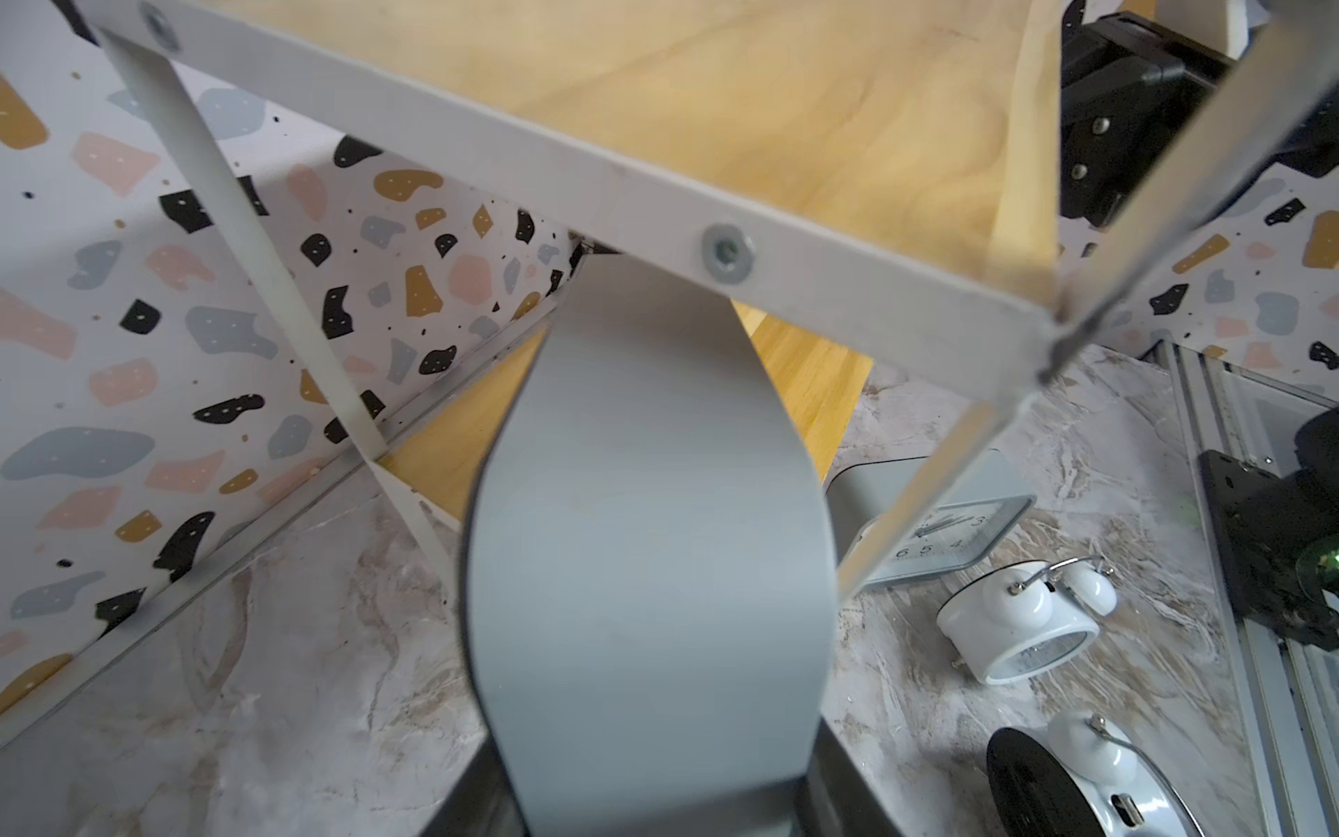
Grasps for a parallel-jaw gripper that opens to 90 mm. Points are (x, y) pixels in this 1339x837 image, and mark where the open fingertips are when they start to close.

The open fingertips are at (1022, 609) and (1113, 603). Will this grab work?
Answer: No

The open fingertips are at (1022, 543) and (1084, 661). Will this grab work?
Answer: Yes

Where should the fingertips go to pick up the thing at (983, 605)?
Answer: [[1020, 547], [1087, 658]]

